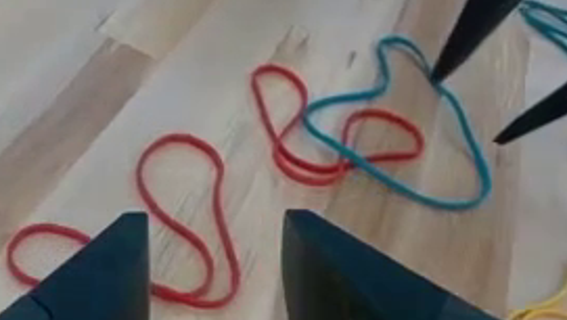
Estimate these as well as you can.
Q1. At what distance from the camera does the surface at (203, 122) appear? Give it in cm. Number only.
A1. 30.6

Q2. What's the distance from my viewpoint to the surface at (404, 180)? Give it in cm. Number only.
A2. 32.0

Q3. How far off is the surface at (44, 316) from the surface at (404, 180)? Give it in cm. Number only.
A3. 26.4

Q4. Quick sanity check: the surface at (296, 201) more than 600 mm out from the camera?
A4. No.

